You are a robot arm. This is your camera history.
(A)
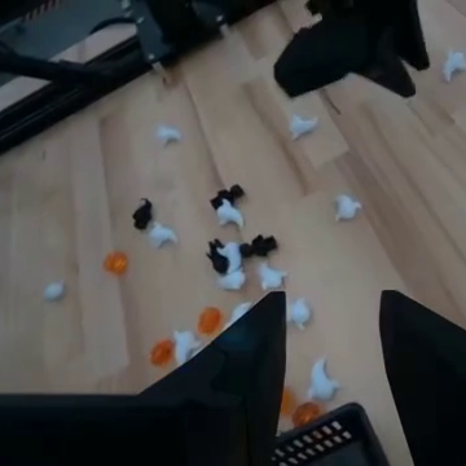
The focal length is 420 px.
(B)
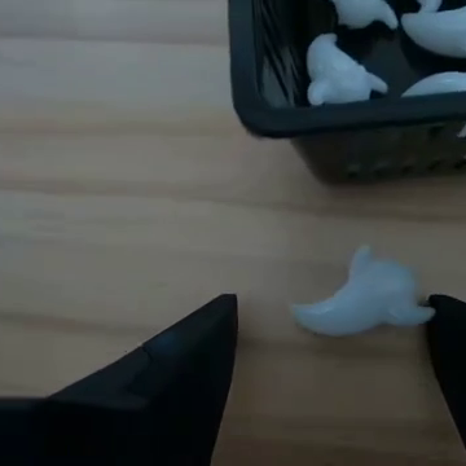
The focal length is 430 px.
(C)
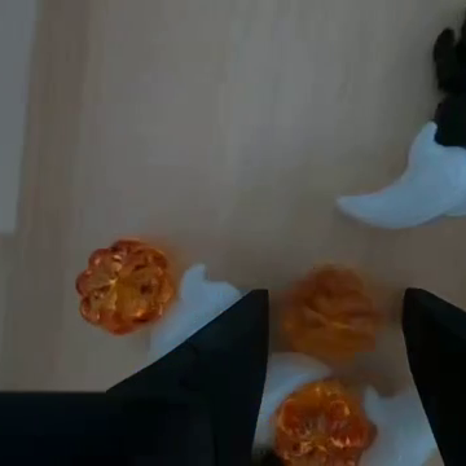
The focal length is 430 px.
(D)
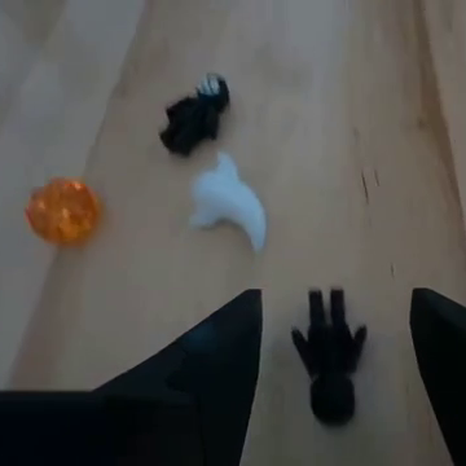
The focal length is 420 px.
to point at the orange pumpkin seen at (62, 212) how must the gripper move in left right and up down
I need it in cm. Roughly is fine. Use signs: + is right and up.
[-9, 1]

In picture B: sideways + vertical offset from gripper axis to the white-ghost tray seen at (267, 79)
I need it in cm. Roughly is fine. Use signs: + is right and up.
[-2, 5]

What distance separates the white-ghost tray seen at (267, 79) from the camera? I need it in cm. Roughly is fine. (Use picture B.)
8

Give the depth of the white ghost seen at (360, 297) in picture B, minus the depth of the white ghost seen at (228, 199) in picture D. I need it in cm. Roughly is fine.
-4

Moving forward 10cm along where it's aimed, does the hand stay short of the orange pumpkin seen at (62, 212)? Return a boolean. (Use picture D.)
False

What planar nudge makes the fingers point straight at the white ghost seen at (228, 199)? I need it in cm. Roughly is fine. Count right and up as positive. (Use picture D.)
[-3, 2]

